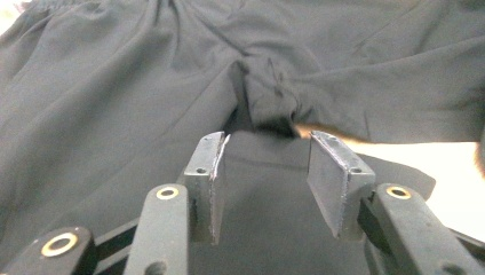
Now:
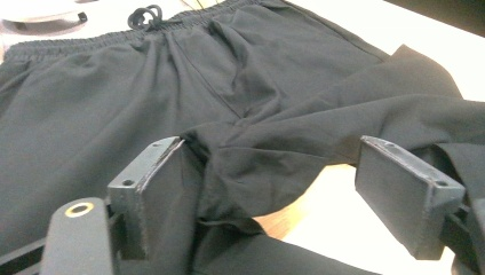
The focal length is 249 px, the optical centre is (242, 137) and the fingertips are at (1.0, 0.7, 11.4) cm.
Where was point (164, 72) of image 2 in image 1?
[165, 13]
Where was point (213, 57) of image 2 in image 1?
[210, 0]
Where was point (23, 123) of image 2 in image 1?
[48, 58]
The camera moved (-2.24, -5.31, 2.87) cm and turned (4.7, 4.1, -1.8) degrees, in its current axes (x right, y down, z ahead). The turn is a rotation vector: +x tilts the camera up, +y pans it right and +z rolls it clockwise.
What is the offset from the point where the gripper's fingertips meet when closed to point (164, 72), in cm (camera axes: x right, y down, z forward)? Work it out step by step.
In image 1: (165, 13)
Lens distortion: small
With the camera's turn undone = (165, 13) rotated by (-4.7, -4.1, 1.8) degrees = (152, 32)
Parallax in y = 32 - 72 = -40 px
Pixels from centre = 32 - 137 = -105 px
Depth = (focal length * move down - pixels from centre * move ahead) / parallax = (249 * (-5.31) - (-105) * 2.87) / (-40) = (-1322.19 - (-301.35)) / (-40) = -1020.84 / (-40) = 25.5 cm
Right of the camera = (x - centre x) * depth / focal length = (164 - 242) * 25.5 / 249 = -8.0 cm
Down from the camera = (y - centre y) * depth / focal length = (72 - 137) * 25.5 / 249 = -6.7 cm
From the fingertips = (right, down, depth) - fingertips = (-8.0, -6.7, 25.5) - (1.0, 0.7, 11.4) = (-9.0, -7.4, 14.1) cm
Would closing now pinch that exact spot? no
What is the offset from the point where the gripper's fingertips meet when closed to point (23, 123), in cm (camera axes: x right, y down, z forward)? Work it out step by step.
In image 1: (48, 58)
Lens distortion: small
With the camera's turn undone = (48, 58) rotated by (-4.7, -4.1, 1.8) degrees = (25, 69)
Parallax in y = 69 - 123 = -54 px
Pixels from centre = 69 - 137 = -68 px
Depth = (focal length * move down - pixels from centre * move ahead) / parallax = (249 * (-5.31) - (-68) * 2.87) / (-54) = (-1322.19 - (-195.16)) / (-54) = -1127.03 / (-54) = 20.9 cm
Right of the camera ≈ -18.6 cm
Down from the camera ≈ -1.2 cm
From the fingertips = (right, down, depth) - fingertips = (-18.6, -1.2, 20.9) - (1.0, 0.7, 11.4) = (-19.6, -1.9, 9.5) cm
Would closing now pinch that exact spot? no
